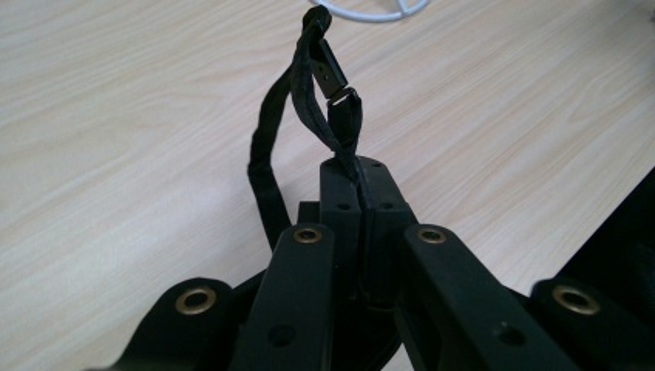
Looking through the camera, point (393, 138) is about 24.6 cm away.
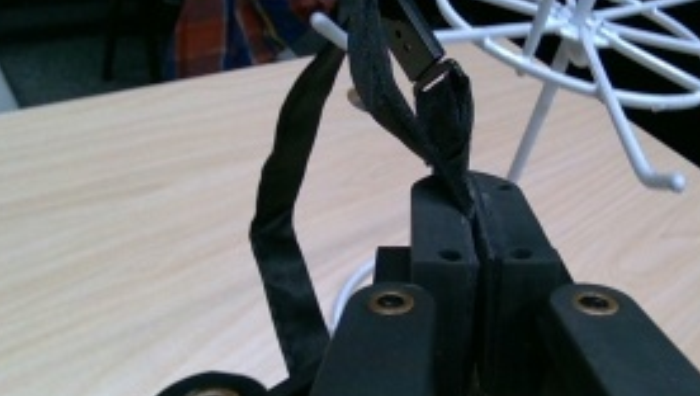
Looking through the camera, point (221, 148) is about 43.7 cm away.
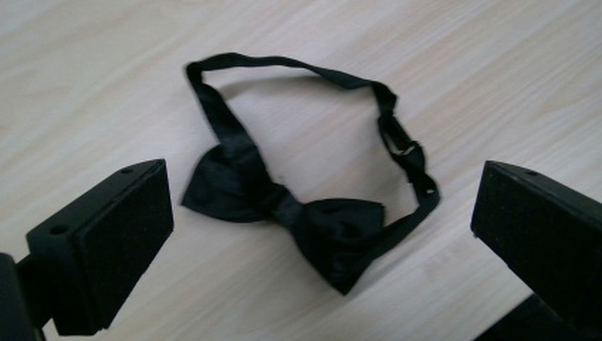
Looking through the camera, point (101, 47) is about 18.6 cm away.
